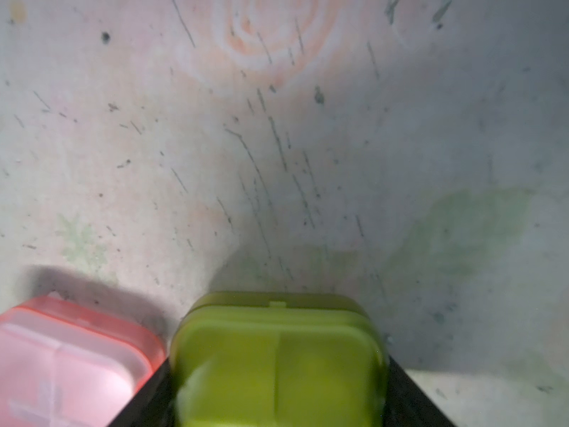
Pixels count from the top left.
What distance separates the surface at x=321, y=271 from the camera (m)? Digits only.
0.092
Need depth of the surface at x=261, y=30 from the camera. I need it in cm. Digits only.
7.7
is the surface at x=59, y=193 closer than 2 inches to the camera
no
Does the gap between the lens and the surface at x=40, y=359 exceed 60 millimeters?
yes
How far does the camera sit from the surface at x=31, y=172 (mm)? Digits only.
91
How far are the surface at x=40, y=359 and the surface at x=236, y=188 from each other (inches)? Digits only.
4.0
